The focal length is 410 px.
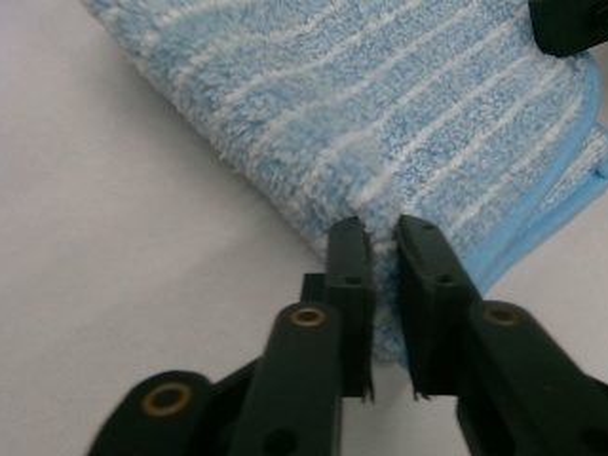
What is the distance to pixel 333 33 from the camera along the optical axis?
123 millimetres

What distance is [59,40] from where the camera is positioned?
0.144m

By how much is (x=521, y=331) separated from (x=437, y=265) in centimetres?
1.9

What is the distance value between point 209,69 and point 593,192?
13.9 centimetres

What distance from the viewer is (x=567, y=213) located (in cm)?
13.9

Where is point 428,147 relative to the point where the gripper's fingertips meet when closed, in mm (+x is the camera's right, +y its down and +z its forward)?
(16, -30, 0)

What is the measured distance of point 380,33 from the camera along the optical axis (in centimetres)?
12.8

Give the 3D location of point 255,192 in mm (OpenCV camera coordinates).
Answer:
(-15, -11, 131)

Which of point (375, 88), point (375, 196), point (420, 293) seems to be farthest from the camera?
point (375, 88)

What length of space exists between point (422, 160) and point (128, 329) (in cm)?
9.0

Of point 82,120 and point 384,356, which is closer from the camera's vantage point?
point 384,356

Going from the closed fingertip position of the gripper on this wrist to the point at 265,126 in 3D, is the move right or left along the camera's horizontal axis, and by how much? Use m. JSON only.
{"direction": "left", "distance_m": 0.028}

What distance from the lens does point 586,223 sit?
142 mm

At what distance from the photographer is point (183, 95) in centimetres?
10.0

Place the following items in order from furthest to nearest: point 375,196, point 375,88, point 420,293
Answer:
point 375,88 > point 375,196 > point 420,293

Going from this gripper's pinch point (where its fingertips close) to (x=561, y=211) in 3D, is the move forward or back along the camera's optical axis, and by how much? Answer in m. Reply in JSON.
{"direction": "forward", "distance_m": 0.026}

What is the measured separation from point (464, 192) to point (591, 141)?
8.2cm

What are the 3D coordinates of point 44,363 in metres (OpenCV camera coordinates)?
(-0.063, 0.033, 0.106)

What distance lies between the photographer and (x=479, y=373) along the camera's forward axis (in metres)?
0.061

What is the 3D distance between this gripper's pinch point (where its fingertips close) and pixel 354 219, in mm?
23

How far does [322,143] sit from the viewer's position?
96 mm

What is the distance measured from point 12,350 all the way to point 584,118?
7.63 inches

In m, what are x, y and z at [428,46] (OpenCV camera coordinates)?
(0.041, -0.059, 0.131)

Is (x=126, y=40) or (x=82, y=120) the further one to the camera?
(x=82, y=120)

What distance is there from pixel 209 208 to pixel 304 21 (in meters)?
0.062

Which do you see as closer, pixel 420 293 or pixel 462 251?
pixel 420 293

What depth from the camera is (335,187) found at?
3.66 inches
